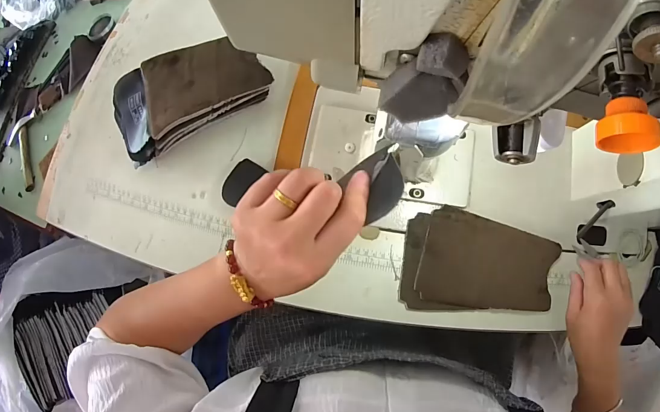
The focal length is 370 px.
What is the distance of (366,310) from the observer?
1.388 feet

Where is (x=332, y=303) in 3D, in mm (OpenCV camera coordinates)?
(0, 114, 427)

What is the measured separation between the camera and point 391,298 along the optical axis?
0.42 metres

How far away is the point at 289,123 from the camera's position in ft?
1.54

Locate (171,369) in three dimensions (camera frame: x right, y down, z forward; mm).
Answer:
(-154, 156, 303)

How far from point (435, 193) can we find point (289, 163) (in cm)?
18.4

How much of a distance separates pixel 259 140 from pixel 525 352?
3.042ft

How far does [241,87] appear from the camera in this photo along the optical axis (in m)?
0.43

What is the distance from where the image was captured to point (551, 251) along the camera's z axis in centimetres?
41.1

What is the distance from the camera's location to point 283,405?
0.26m

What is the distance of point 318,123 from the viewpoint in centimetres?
46.5

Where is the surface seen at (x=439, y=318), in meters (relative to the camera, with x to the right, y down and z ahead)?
(0.124, 0.135, 0.412)

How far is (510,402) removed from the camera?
0.26 meters

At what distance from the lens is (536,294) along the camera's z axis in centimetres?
40.4
